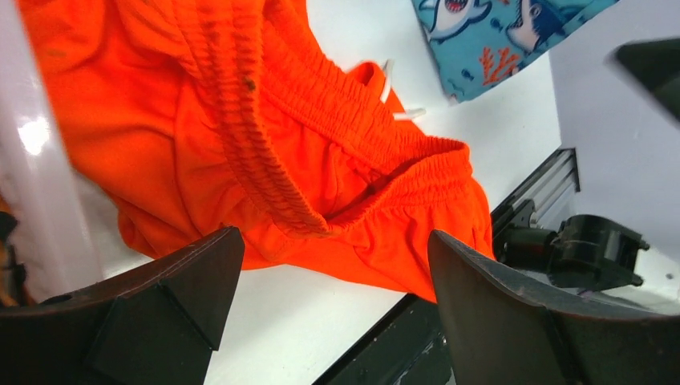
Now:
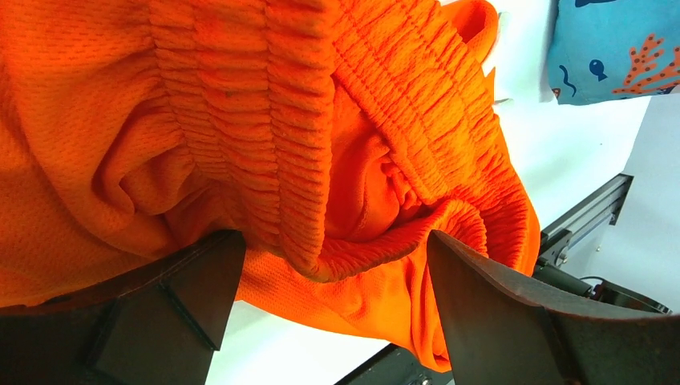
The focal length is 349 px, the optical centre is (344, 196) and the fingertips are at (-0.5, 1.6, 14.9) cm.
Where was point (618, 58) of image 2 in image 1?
[474, 65]
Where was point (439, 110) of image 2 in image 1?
[358, 119]
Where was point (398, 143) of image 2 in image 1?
[343, 143]
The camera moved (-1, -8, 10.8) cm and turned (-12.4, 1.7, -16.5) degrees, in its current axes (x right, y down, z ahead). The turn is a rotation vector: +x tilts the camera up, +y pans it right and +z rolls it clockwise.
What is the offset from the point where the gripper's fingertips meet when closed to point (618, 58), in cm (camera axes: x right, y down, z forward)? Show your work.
Same point in image 1: (474, 65)
Lens distortion: small
Corrected for the turn = (474, 65) rotated by (12.4, -1.7, 16.5) degrees = (521, 20)
Disparity in x = 521 − 618 = -97 px
Pixels from centre = 521 − 344 = 177 px
Depth = (focal length × move right − pixels from centre × move ahead) / disparity = (349 × (-1) − 177 × 10.8) / (-97) = (-349 − 1911.6) / (-97) = -2260.6 / (-97) = 23.3 cm
Right of the camera ≈ 18.6 cm
Down from the camera ≈ -9.3 cm
Offset = (right, down, depth) − fingertips = (18.6, -9.3, 23.3) − (-0.5, 1.6, 14.9) = (19.1, -10.9, 8.4) cm
Between the fingers? no
